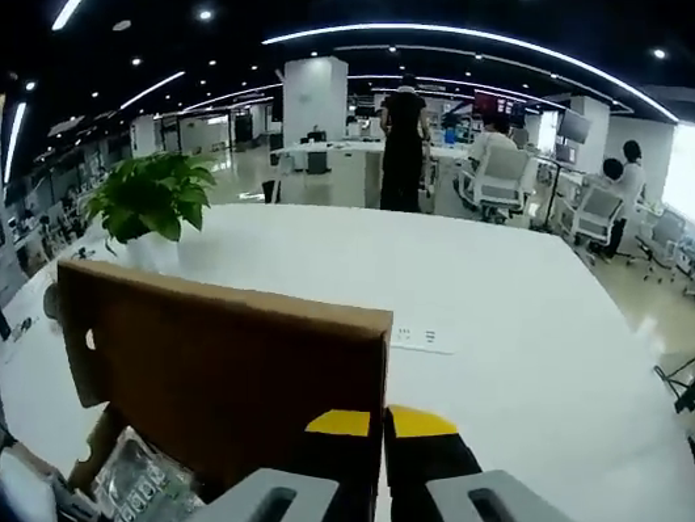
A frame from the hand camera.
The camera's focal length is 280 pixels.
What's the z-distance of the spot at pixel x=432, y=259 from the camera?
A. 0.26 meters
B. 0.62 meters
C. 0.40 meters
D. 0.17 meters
B
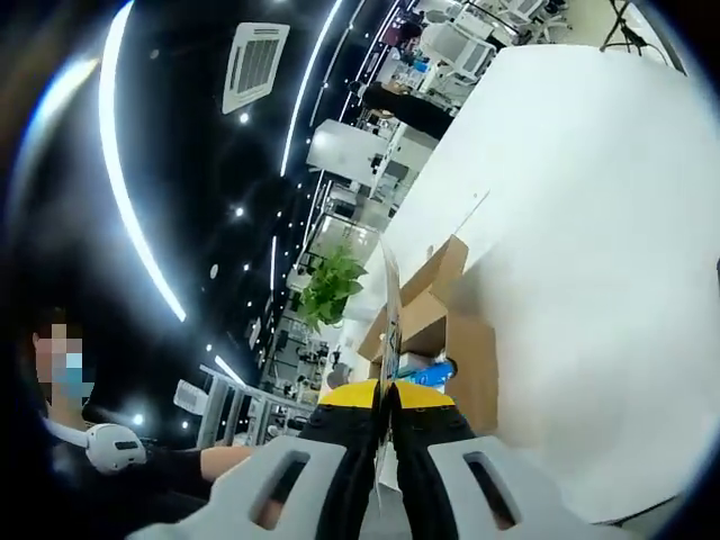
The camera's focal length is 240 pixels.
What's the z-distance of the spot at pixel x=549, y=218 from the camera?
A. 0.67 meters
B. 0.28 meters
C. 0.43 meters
B
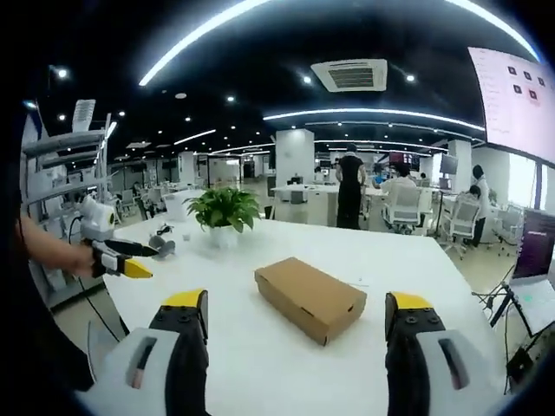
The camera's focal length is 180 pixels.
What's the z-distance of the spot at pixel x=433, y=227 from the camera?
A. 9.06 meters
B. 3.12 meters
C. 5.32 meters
B
